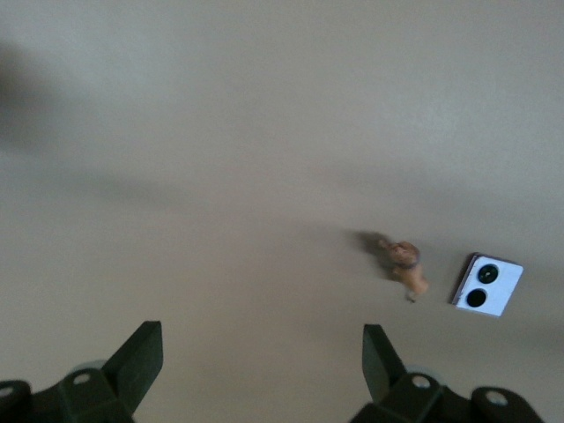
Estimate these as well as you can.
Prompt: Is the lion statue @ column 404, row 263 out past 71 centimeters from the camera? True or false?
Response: False.

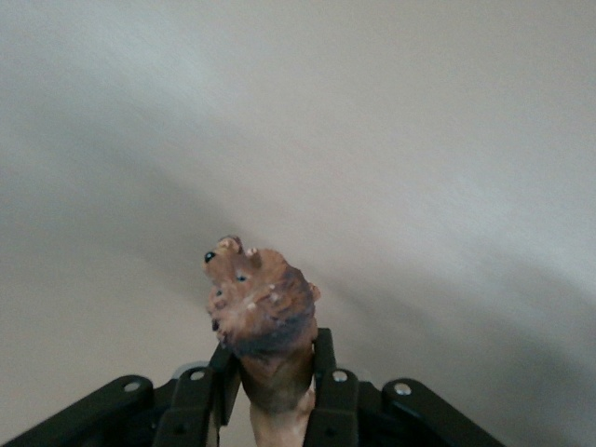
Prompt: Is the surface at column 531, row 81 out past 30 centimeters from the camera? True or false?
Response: False.

